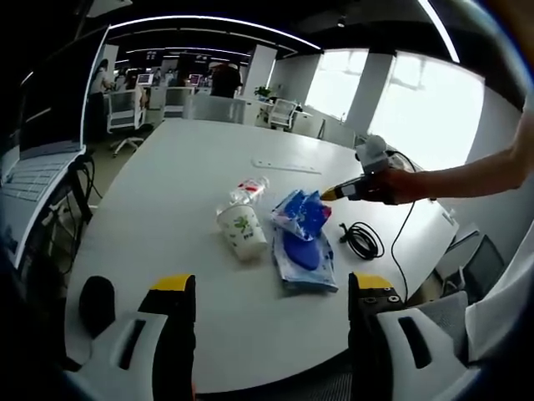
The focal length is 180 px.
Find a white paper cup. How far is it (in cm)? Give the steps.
Location: (238, 221)
Opposite edges: (230, 206), (257, 255)
Span in pixels = √((257 − 230)² + (255 − 206)²) = 56 px
Actual span ≈ 9.5 cm
Distance from the camera = focal length × actual span ÷ span in pixels = 180 × 9.5 ÷ 56 = 30.5 cm
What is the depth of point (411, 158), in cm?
194.3
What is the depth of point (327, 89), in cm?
349.5
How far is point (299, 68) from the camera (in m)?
4.385
